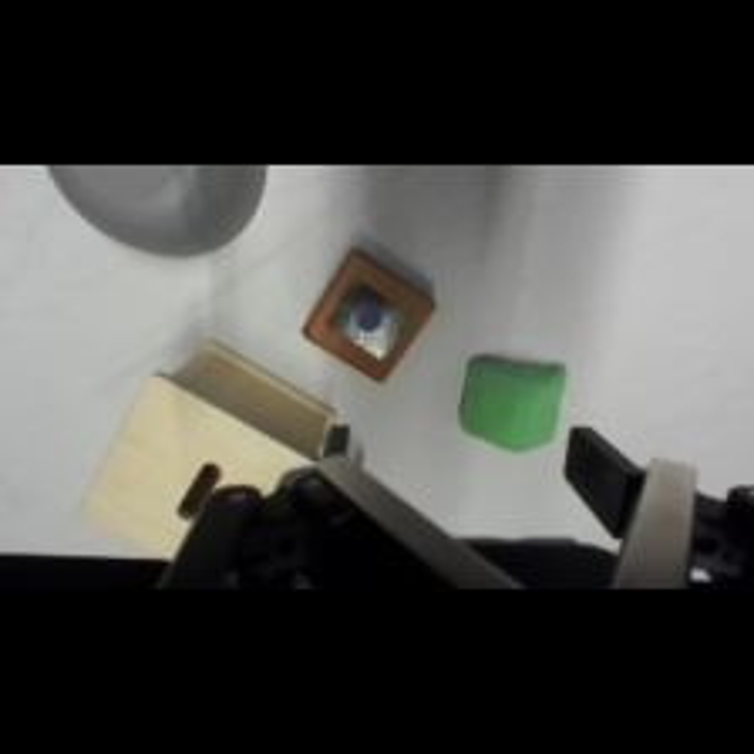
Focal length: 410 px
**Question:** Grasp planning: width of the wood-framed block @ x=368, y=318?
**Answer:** 4 inches

